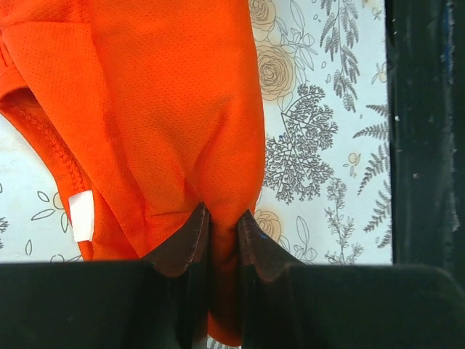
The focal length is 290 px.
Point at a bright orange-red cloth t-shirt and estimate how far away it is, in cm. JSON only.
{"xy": [133, 94], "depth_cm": 12.0}
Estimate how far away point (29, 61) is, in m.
0.126
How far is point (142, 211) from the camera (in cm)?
14.6
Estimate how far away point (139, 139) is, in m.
0.125
